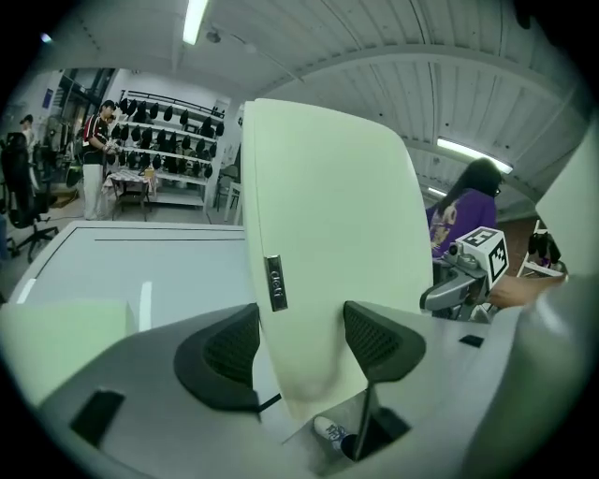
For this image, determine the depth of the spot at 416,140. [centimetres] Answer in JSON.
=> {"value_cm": 206.4}
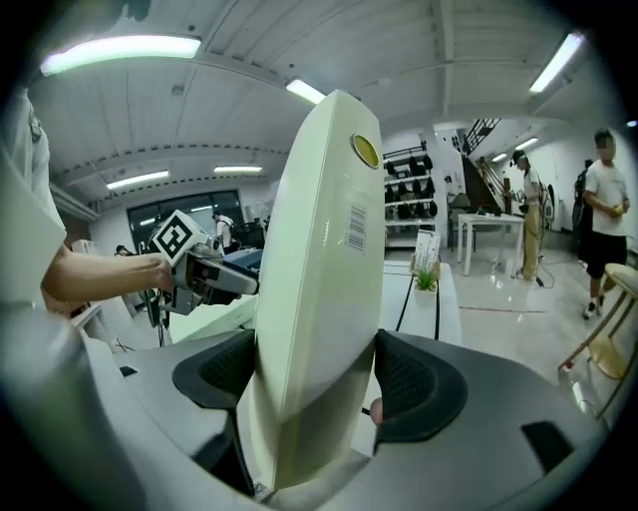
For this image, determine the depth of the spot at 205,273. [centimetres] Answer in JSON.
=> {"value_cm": 19.2}
